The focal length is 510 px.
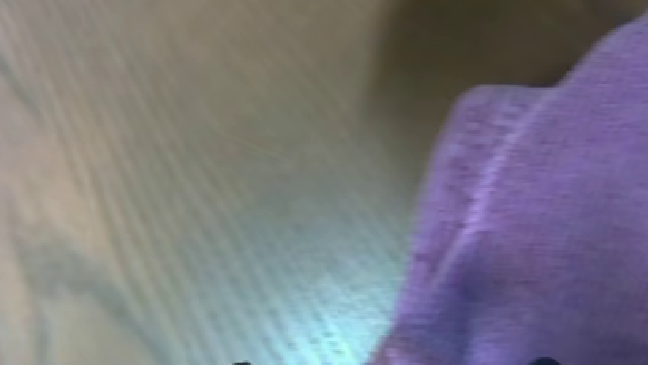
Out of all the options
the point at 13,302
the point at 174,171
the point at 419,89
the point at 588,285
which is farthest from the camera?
the point at 13,302

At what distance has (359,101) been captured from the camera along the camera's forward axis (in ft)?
0.567

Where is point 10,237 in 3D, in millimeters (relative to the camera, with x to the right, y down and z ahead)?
(-142, 26, 250)

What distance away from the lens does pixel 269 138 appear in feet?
0.617

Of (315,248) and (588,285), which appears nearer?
(588,285)

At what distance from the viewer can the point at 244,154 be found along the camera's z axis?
192 millimetres

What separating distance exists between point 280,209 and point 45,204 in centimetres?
12.6

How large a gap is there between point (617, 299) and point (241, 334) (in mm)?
122

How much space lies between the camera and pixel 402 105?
165mm

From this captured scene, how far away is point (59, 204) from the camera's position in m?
0.238

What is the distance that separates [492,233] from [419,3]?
9.8 centimetres

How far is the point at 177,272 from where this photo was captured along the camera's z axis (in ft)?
0.642

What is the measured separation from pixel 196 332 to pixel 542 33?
0.151 m

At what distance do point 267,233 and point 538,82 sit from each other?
10.0cm

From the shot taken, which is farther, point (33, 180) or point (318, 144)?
point (33, 180)

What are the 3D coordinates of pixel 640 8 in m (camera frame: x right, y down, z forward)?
(0.088, -0.048, 0.134)

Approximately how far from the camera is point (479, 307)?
0.100 m

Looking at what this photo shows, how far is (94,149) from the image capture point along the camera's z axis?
23.5cm

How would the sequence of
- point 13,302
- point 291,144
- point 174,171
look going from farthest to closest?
point 13,302, point 174,171, point 291,144

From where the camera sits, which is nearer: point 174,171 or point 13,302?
point 174,171

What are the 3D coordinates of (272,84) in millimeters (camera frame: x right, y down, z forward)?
(-18, -35, 193)

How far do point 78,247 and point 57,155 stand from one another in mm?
47

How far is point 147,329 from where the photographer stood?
0.197 m
